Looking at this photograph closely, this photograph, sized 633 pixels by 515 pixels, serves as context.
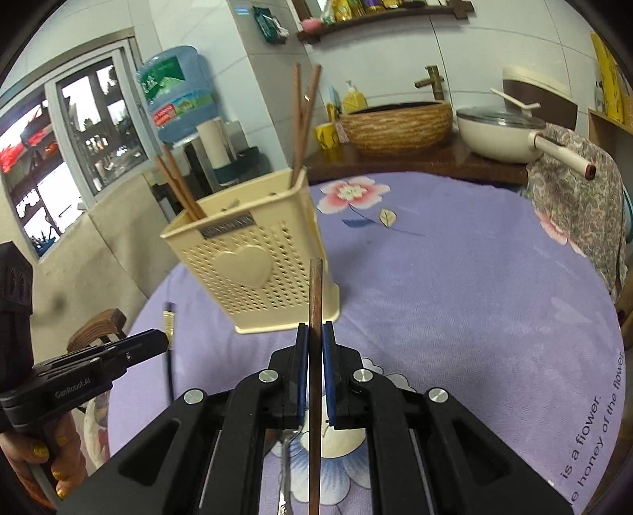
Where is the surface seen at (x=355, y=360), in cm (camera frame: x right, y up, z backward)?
(1.6, -3.7, -9.2)

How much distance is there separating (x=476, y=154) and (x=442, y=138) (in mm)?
119

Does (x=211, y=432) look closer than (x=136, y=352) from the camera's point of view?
Yes

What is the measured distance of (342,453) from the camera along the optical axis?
15.1 cm

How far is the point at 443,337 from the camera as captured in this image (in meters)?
0.201

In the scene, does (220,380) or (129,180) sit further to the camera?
(129,180)

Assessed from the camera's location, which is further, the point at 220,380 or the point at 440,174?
the point at 440,174

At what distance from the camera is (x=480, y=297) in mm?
215

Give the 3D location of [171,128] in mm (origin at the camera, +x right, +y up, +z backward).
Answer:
(-528, 504, -668)

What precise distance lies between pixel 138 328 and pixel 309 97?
0.461 meters

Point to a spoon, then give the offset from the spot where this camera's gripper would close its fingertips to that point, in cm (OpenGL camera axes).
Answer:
[284,467], offset (-2.8, -13.0, -2.1)

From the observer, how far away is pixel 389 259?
0.312 m

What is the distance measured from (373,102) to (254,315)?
40.88 inches

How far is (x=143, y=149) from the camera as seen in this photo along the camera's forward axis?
80.0cm

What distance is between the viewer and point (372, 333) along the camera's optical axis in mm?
235

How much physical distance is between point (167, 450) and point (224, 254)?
0.177 metres

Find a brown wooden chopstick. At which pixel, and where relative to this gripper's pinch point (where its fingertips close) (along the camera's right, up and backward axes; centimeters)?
[315, 293], offset (-0.1, 2.2, -0.3)

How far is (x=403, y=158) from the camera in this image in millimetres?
614

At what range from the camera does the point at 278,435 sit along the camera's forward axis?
0.574ft

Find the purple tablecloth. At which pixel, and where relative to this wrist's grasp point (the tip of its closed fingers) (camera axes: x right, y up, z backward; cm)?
(454, 285), offset (15.4, 1.5, -11.2)
